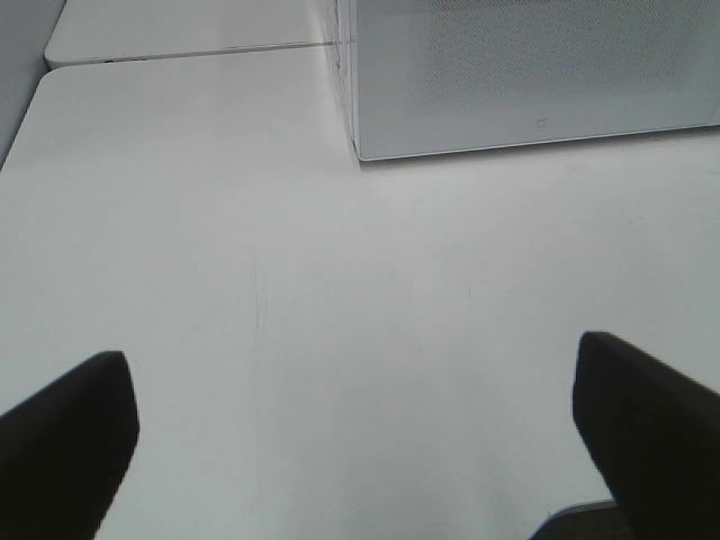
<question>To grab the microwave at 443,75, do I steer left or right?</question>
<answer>I'm going with right.</answer>
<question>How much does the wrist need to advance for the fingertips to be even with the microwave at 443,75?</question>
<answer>39 cm ahead.</answer>
